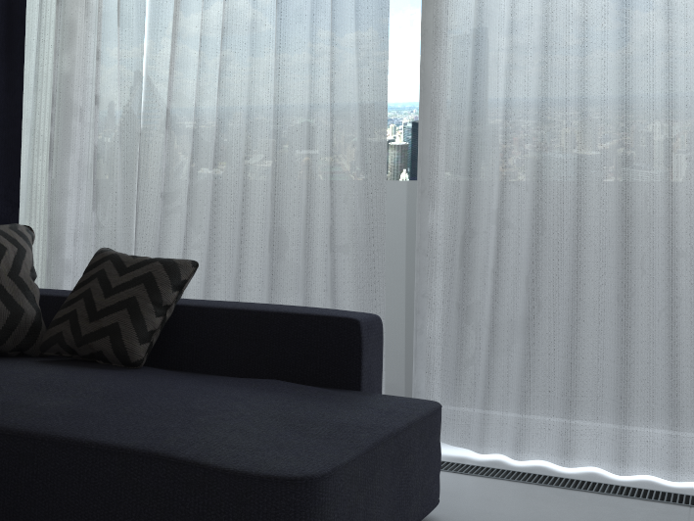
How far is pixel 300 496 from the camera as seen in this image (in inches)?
65.3

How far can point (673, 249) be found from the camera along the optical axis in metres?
2.70

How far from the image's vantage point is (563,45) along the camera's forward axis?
112 inches

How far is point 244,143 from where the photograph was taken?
339 cm

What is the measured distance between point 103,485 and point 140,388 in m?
0.44

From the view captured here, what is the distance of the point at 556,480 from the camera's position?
2775 mm

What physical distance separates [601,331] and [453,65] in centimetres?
103

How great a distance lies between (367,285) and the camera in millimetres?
3195

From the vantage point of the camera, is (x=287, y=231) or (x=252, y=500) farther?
(x=287, y=231)

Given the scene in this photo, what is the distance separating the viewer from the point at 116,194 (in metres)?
3.68

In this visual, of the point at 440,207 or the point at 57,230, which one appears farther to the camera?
the point at 57,230

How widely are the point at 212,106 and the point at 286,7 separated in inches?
20.4

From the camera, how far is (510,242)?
294 centimetres

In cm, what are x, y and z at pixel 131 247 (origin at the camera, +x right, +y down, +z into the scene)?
(-89, -6, 361)

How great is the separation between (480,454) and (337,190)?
1.05 meters

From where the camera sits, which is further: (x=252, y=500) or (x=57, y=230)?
(x=57, y=230)

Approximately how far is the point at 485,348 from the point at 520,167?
623 mm

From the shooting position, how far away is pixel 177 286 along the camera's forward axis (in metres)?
2.70

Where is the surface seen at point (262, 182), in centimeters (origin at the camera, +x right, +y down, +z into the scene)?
(-33, -31, 340)

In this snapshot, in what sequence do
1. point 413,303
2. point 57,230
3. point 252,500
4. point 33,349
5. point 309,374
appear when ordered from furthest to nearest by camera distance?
point 57,230 > point 413,303 > point 33,349 > point 309,374 > point 252,500

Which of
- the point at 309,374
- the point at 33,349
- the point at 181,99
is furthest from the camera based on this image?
the point at 181,99

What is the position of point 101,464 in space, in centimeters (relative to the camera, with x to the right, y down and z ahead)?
(-50, 41, 182)

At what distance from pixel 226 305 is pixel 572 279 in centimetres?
111
